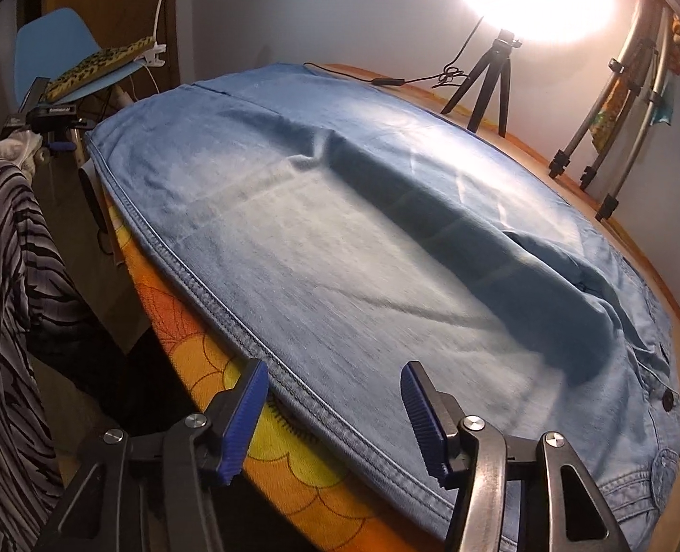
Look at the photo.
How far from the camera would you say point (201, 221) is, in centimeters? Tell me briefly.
Looks like 21cm.
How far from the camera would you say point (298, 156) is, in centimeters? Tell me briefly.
Looks like 26cm.
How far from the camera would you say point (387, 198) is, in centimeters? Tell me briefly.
Looks like 23cm.
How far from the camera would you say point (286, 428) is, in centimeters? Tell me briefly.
Looks like 13cm.
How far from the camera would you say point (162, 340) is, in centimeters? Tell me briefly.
Looks like 15cm.
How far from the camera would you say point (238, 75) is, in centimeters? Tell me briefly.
Looks like 48cm.
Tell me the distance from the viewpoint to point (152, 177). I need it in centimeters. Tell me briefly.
I'd say 24cm.
